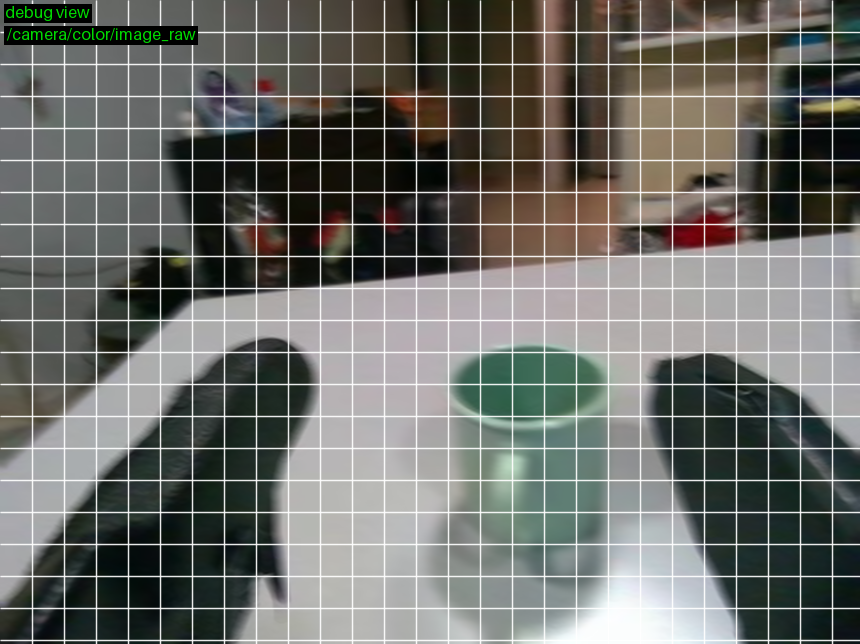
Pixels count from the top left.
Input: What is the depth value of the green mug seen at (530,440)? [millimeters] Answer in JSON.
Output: {"estimate_mm": 239}
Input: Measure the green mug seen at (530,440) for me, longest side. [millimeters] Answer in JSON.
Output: {"estimate_mm": 107}
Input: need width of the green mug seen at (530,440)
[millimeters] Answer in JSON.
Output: {"estimate_mm": 73}
